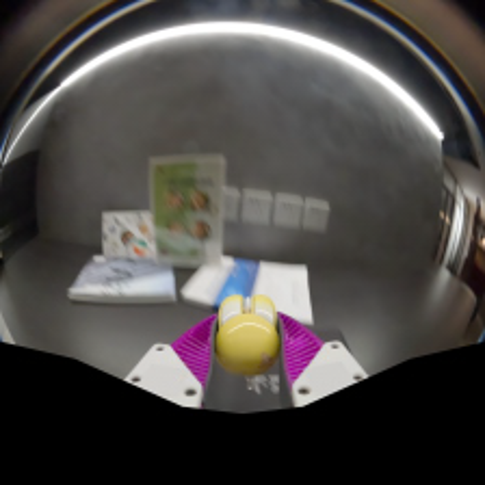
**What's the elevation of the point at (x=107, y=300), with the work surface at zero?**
0 mm

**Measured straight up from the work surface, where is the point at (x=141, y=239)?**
60 mm

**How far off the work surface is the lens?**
294 mm

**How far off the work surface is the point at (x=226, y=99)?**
536 mm

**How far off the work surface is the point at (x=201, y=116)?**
468 mm

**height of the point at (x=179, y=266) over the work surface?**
0 mm

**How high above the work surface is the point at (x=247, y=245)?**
61 mm

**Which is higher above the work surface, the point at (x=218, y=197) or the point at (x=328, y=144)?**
the point at (x=328, y=144)

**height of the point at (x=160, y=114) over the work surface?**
481 mm

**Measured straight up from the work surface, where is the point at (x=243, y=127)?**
439 mm

